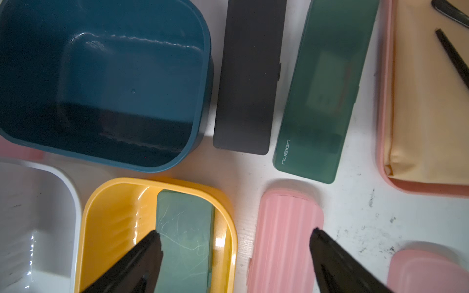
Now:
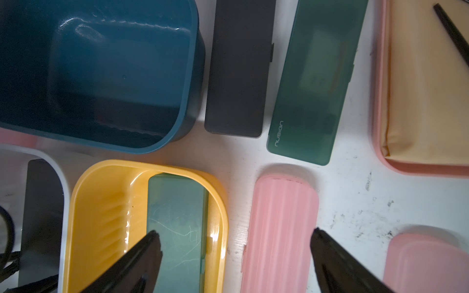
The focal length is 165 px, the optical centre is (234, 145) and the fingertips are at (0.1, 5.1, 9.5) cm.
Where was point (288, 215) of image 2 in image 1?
[294, 230]
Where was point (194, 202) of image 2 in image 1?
[202, 217]
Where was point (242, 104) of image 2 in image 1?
[250, 122]
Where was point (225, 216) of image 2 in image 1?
[234, 232]
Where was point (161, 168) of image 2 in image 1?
[170, 186]
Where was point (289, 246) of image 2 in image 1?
[294, 259]
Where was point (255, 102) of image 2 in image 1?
[263, 121]
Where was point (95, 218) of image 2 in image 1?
[105, 231]
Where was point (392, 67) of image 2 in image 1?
[396, 90]
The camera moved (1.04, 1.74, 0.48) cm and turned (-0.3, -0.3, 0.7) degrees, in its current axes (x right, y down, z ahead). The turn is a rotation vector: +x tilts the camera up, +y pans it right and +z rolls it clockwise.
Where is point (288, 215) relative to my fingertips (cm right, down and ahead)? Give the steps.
Same point in image 1: (294, 230)
Lens distortion: small, but non-square pixels can throw off triangulation
Depth by eye: about 19.4 cm
Right of the camera: about 6.3 cm
Down from the camera: about 7.8 cm
Offset = (right, down, depth) - fingertips = (6.3, 7.8, 19.4) - (0.1, 5.1, 9.5) = (6.2, 2.7, 9.9) cm
If I closed now, would that point be between the fingertips? no
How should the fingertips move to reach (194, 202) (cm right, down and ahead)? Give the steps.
Same point in image 1: (202, 217)
Lens distortion: small
Corrected for the turn = (202, 217) rotated by (0.3, 0.3, -0.7) degrees = (204, 216)
Disparity in y = 216 - 202 = 14 px
Pixels from centre = 216 - 145 = 71 px
Depth = (focal length * move down - pixels from centre * move ahead) / disparity = (165 * 1.74 - 71 * 0.48) / 14 = (287.1 - 34.08) / 14 = 253.02 / 14 = 18.1 cm
Right of the camera: about -4.4 cm
Down from the camera: about 5.9 cm
Offset = (right, down, depth) - fingertips = (-4.4, 5.9, 18.1) - (0.1, 5.1, 9.5) = (-4.5, 0.8, 8.6) cm
If I closed now, would that point be between the fingertips? no
